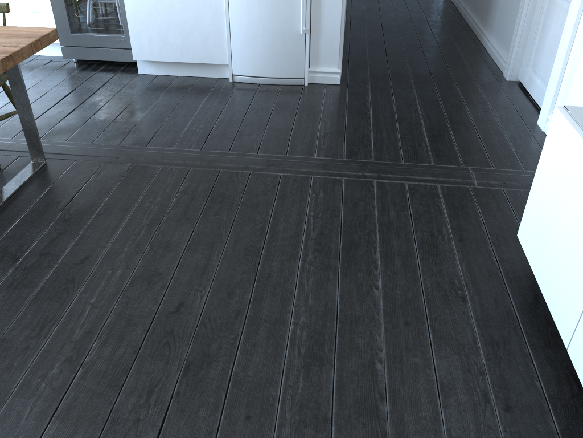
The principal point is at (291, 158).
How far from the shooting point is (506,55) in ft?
13.9

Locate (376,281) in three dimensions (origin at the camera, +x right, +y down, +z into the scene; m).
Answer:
(0.35, 0.51, 2.09)

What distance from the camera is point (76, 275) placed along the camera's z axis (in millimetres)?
2111

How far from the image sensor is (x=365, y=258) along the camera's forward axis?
2.21 meters

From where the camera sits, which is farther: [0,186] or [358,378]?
[0,186]

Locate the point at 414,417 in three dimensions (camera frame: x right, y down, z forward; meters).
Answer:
(0.39, 0.81, 1.58)

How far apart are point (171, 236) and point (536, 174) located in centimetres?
160

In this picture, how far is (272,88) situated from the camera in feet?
12.8

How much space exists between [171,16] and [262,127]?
1.23m

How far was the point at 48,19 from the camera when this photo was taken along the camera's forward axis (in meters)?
4.29

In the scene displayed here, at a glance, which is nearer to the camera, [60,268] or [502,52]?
[60,268]

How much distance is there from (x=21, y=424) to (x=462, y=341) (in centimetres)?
149

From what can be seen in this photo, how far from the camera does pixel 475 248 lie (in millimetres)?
2279

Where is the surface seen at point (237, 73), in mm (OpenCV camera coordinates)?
(-426, -674, 3972)

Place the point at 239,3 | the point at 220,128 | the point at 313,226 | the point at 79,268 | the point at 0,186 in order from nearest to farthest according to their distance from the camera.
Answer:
the point at 79,268 → the point at 313,226 → the point at 0,186 → the point at 220,128 → the point at 239,3

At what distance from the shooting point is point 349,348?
180 cm

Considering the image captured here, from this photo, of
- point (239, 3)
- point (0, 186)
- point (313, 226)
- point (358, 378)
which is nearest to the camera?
point (358, 378)

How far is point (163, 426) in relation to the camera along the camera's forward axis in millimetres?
1545

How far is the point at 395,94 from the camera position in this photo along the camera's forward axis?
3809 mm

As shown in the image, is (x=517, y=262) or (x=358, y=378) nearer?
(x=358, y=378)

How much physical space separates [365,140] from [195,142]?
107 cm

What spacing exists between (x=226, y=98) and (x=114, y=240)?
1671 mm

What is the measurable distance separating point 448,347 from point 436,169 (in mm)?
1259
